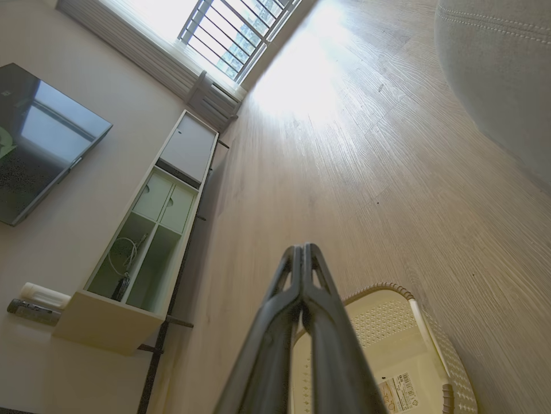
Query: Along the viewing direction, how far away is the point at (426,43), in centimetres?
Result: It's roughly 91 centimetres from the lens.
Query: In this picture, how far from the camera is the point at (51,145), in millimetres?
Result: 1745 millimetres.
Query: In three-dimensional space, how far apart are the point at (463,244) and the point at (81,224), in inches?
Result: About 73 inches, straight-line.
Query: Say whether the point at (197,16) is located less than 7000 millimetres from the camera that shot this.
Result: yes
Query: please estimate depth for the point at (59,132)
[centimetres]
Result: Its depth is about 184 centimetres.
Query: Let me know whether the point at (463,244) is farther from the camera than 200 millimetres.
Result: yes
